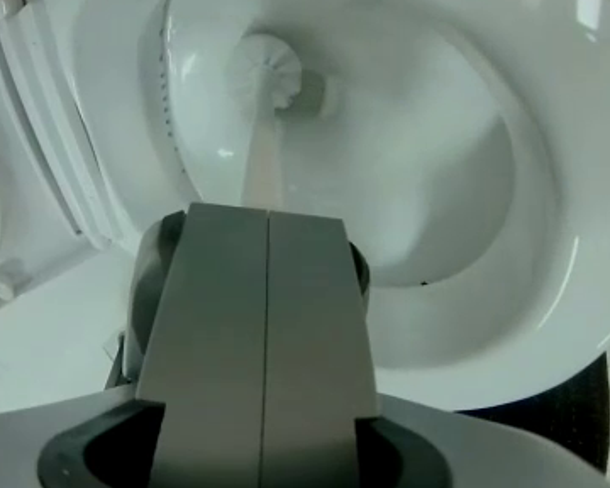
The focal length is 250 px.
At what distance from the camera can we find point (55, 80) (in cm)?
15.5

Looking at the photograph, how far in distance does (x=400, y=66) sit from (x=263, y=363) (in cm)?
24.8

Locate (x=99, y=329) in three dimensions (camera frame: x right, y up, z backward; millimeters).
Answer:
(-911, -389, -883)

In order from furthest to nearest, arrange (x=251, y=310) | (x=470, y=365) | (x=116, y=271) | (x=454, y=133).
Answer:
(x=116, y=271) → (x=454, y=133) → (x=470, y=365) → (x=251, y=310)

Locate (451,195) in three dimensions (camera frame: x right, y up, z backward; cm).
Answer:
(13.6, 4.5, -23.1)

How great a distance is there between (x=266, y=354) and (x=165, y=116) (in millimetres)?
351

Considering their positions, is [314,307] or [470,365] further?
[470,365]

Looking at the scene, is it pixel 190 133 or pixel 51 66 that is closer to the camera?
pixel 51 66

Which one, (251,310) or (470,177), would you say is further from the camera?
(470,177)

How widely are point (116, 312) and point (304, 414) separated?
124.9 cm

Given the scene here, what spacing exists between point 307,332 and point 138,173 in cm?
31.4

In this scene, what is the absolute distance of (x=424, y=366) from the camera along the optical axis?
14.8 cm

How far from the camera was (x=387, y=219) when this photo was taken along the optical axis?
0.29 meters

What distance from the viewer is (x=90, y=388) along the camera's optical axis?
948 millimetres

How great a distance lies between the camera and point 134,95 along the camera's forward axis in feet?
0.76

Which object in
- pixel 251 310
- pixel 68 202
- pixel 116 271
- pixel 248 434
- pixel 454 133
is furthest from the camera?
pixel 116 271

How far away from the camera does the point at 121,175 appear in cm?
26.1

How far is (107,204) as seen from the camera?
10.58 inches

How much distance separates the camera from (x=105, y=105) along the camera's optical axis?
209 millimetres

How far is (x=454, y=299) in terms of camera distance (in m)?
0.17

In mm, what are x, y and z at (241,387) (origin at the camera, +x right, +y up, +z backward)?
(-16, -39, -62)

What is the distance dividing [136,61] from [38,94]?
11.7 centimetres

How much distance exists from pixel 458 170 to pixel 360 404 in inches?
8.77
